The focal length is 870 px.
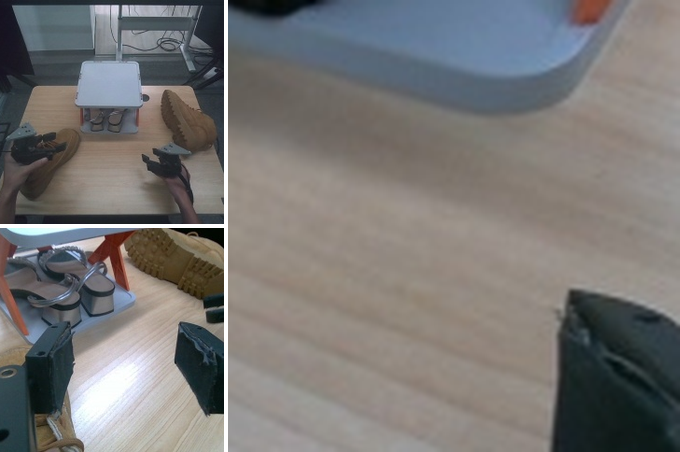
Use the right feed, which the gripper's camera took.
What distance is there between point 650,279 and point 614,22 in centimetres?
9.2

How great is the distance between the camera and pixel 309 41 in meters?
0.244

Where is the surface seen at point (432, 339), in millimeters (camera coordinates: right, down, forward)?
(-5, 24, 184)

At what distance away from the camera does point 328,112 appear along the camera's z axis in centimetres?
23.5

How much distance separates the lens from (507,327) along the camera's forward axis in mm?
187

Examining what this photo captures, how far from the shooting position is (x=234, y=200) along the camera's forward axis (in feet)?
0.691

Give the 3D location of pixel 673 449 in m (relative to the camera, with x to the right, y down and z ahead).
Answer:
(0.019, 0.020, 0.078)

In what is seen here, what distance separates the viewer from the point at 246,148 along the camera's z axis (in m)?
0.224

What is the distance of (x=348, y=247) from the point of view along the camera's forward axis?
20.1cm

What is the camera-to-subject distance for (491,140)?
0.751 ft

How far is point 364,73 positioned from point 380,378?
99 mm

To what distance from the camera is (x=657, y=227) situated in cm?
20.9

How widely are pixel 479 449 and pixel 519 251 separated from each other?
5.3cm

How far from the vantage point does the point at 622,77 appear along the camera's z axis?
248mm

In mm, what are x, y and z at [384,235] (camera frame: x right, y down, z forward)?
(-17, 2, 204)
